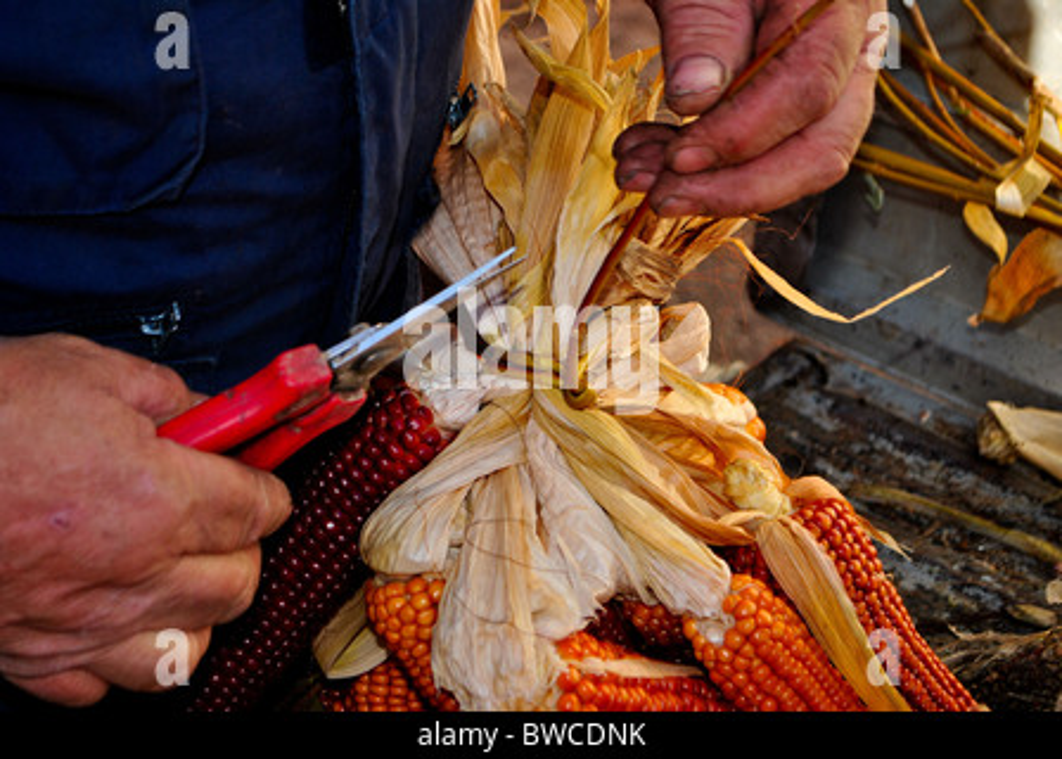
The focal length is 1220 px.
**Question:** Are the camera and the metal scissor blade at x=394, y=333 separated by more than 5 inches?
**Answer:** yes

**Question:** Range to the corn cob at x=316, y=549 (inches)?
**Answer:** Roughly 16.3 inches.

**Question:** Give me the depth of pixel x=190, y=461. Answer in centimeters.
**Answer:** 31.0 centimeters or so.

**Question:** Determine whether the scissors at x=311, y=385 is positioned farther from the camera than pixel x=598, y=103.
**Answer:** no

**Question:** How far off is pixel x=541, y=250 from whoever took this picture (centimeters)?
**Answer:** Roughly 41.2 centimeters.

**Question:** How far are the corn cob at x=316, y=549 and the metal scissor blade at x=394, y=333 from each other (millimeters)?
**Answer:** Around 124 millimeters.

